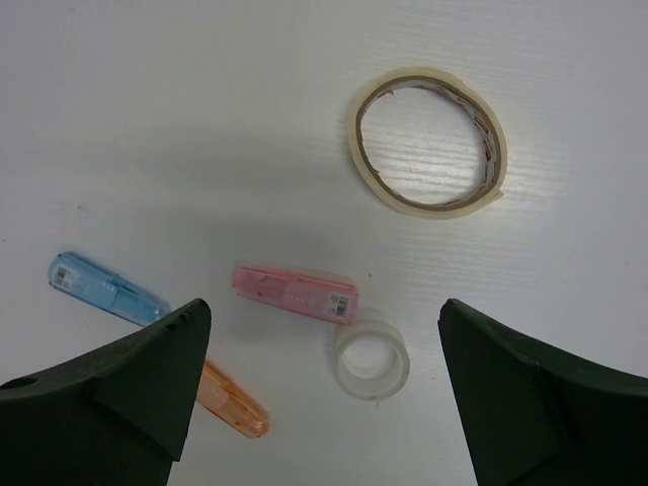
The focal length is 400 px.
<question>If the orange capsule @ x=234, y=400 were spun around to face directly away from the blue capsule @ x=105, y=290, which side of the picture would it be facing, right or left?</question>
<answer>right</answer>
<question>Hit the blue capsule @ x=105, y=290 from its left side, as seen in the image: would it move toward the picture's middle?</question>
<answer>yes</answer>
<question>Scanning upward from the bottom edge of the image, which of the orange capsule @ x=234, y=400 or the blue capsule @ x=105, y=290 do you hit first?</question>
<answer>the orange capsule</answer>
<question>Which side of the gripper, from the camera's view, would an incorrect description put the orange capsule @ x=234, y=400 on, right or left?</question>
<answer>right</answer>
